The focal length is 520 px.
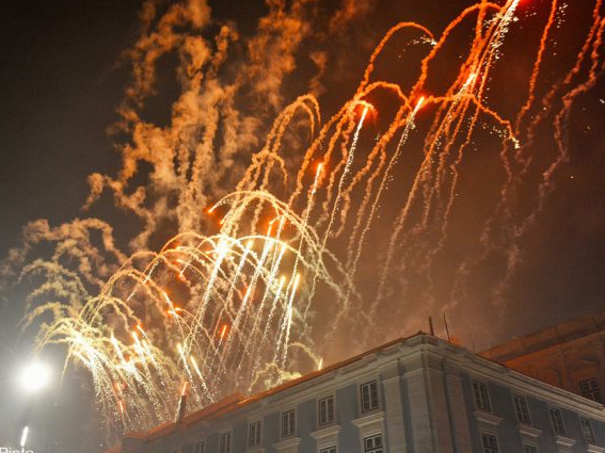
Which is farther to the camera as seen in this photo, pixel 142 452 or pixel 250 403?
pixel 142 452

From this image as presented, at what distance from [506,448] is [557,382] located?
732 inches

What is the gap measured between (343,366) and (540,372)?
23541mm

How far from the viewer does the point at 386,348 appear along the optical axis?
27.4 m

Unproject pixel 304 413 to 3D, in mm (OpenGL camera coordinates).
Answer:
(122, -11237, -31184)

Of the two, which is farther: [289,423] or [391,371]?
[289,423]

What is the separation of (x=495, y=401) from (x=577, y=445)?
796cm

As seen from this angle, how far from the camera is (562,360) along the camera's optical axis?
141 feet

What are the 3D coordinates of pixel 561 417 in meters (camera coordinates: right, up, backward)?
(16.02, -11.81, -32.20)

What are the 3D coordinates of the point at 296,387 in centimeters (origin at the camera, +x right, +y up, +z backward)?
(-40, -992, -3189)

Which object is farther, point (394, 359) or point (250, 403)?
point (250, 403)

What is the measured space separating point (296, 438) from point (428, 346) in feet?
33.6

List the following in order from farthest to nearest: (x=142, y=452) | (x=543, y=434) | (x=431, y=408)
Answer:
1. (x=142, y=452)
2. (x=543, y=434)
3. (x=431, y=408)

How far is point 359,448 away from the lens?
2671 centimetres

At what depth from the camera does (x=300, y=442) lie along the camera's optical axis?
30330mm

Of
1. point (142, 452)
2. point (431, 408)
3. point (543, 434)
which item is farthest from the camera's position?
point (142, 452)

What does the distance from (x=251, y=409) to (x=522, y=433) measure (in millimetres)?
16931

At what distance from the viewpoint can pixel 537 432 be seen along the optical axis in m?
29.4

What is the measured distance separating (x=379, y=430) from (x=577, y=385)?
23.7m

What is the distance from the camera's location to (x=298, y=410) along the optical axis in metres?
31.6

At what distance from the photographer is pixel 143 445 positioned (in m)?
45.7

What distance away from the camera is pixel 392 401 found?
26.1m

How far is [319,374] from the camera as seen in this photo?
1208 inches
